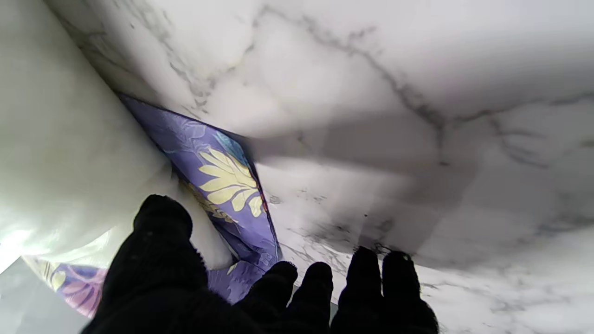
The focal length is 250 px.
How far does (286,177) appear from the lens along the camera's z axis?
0.134 meters

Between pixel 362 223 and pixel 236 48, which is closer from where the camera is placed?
pixel 236 48

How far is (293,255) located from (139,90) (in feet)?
0.662

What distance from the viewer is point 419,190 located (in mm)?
95

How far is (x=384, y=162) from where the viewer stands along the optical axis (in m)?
0.091

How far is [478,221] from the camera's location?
0.310 ft

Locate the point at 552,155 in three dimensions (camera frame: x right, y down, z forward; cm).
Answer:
(6.5, -0.6, 6.2)

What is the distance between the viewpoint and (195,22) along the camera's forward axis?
7.7 cm

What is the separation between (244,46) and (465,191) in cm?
8.6

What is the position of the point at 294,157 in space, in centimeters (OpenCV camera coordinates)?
(0.2, -0.9, 11.4)

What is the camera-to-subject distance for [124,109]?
0.136 m

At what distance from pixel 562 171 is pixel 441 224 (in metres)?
0.048

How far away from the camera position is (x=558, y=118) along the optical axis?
0.180ft

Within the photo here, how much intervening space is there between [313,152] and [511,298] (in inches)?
5.30

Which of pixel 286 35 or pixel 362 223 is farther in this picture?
pixel 362 223

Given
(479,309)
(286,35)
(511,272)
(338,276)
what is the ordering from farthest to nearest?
(338,276)
(479,309)
(511,272)
(286,35)

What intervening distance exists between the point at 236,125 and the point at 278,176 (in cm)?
3.6

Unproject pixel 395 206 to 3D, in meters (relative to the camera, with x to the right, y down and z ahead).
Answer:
(0.045, 0.013, 0.111)

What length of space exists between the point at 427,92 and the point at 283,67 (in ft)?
0.133

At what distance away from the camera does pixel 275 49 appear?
73 millimetres

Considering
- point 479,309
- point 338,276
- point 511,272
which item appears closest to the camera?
point 511,272

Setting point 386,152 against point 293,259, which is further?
point 293,259

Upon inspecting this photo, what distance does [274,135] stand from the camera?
10.7 centimetres
